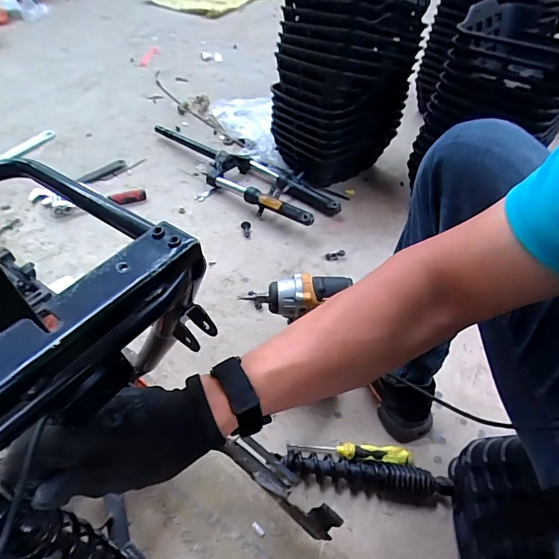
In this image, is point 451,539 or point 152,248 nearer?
point 152,248

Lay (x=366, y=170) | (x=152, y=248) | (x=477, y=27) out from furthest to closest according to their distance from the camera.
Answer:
(x=366, y=170)
(x=477, y=27)
(x=152, y=248)

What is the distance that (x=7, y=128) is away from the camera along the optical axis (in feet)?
4.527

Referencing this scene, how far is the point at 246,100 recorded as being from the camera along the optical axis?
156.0cm

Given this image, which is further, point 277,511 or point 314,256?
point 314,256

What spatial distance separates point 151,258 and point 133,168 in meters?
1.109

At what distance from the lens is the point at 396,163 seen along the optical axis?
4.318ft

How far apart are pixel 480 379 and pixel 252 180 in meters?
0.836

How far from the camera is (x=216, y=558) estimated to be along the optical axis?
53.7cm

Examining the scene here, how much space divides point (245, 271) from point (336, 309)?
63.7 centimetres

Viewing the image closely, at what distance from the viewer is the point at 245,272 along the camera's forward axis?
950 mm

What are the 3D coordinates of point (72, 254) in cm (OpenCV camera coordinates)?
(-51.3, -6.1, 95.7)

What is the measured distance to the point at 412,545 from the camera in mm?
566

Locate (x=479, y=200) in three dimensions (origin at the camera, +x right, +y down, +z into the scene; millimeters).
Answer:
(195, -77, 398)

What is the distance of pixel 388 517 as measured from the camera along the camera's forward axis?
23.22 inches

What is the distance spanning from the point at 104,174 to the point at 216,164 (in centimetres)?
35.1

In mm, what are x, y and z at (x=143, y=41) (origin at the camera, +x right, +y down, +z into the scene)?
(-727, -1259, 2161)

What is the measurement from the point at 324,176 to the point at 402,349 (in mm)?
899

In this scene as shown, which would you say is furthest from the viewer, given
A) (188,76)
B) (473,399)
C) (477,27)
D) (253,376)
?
(188,76)

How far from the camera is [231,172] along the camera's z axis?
4.020ft

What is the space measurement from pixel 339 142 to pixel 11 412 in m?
1.018

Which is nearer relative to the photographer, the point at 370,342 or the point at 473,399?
the point at 370,342

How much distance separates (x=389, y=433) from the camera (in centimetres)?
67.3
